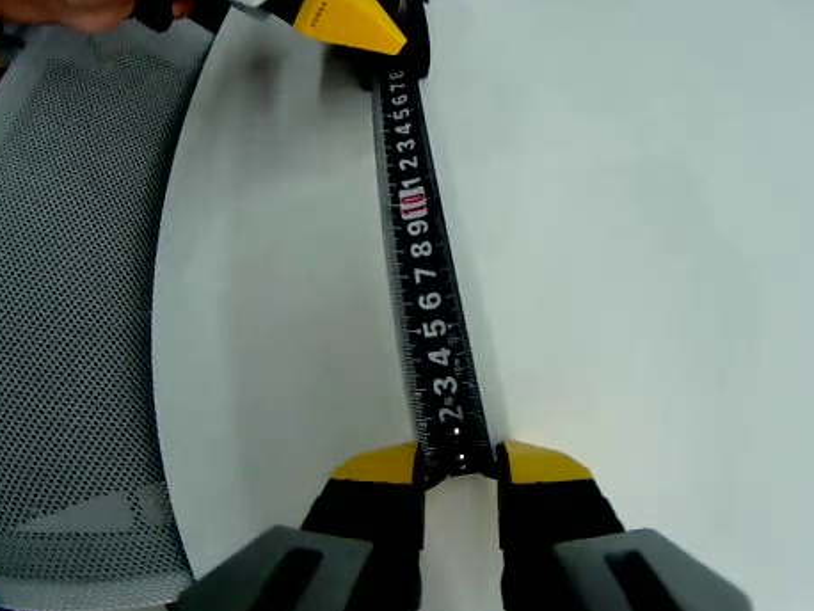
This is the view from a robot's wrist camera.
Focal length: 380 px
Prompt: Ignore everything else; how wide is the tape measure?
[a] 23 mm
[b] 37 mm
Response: a

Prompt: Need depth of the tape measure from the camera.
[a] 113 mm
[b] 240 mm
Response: a

